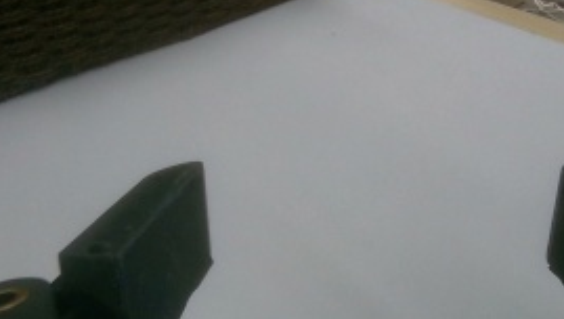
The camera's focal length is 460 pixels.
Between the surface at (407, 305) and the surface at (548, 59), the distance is 29 cm.
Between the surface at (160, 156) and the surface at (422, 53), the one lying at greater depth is the surface at (422, 53).
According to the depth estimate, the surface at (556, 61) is 37 cm from the camera.
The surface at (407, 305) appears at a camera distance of 21 cm.
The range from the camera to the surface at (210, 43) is 43 cm.
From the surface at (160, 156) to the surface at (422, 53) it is 24 cm.
